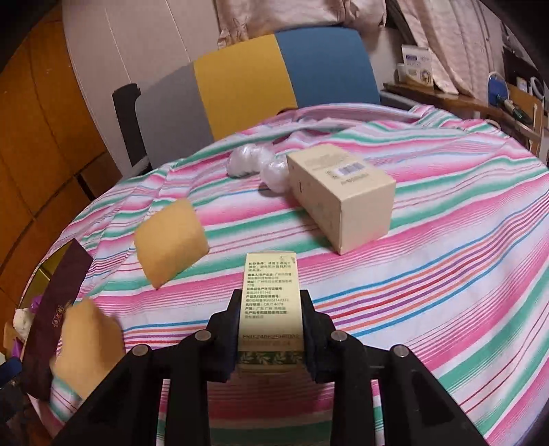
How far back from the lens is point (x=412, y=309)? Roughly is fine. Around 11 centimeters.
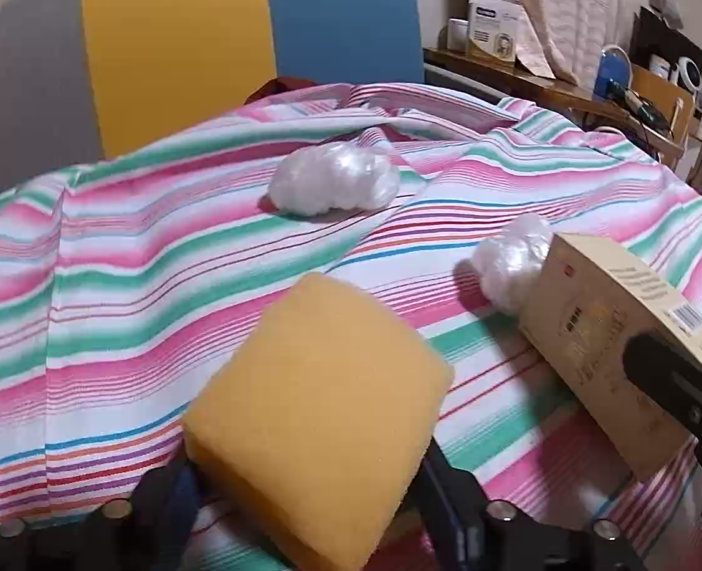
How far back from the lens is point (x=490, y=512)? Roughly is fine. Around 7 centimeters.
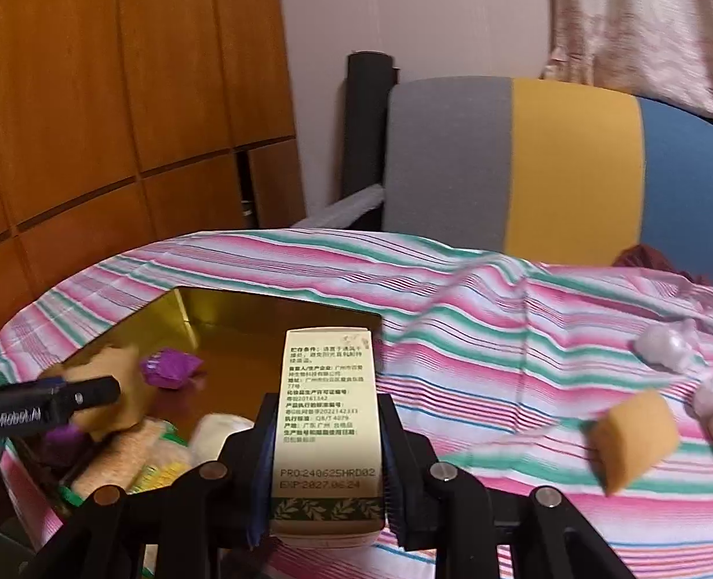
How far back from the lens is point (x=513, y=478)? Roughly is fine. Around 19 centimeters.
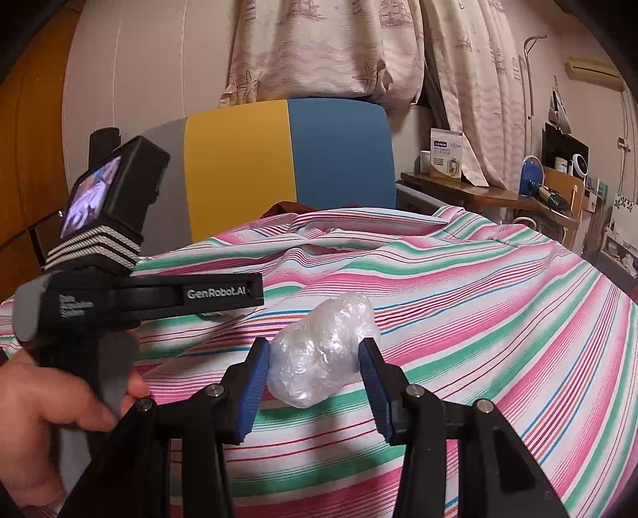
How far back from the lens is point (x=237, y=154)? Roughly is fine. Around 71 centimeters.
